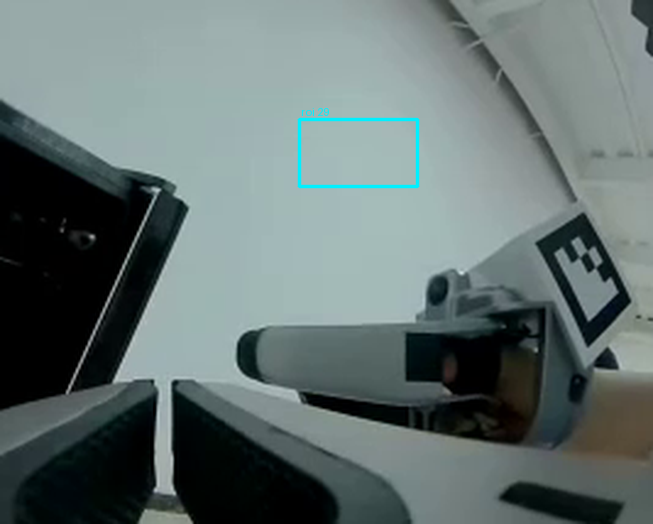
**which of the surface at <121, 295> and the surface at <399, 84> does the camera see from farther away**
the surface at <399, 84>

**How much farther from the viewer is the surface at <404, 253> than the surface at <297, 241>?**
approx. 45 cm

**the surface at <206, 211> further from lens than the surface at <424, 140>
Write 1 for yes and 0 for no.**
0

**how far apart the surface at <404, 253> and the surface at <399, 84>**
approx. 79 cm

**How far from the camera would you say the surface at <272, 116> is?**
approx. 126 cm

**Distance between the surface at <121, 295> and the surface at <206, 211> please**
approx. 77 cm

